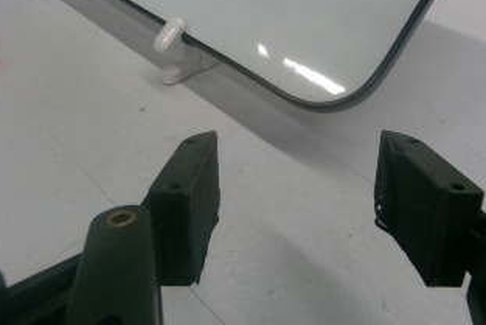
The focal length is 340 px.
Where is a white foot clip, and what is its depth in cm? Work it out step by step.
Pixel: (194, 61)
Endpoints: (168, 20), (192, 73)
Size in pixels = √((192 - 168)² + (73 - 20)²) = 58 px
Real size ≈ 3.5 cm
Distance from the camera = focal length × real size / size in pixels = 340 × 3.5 / 58 = 20.5 cm
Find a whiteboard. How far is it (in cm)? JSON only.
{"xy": [306, 16], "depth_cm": 16.6}
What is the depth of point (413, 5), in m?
0.15
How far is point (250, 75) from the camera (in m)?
0.17
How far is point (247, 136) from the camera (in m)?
0.18
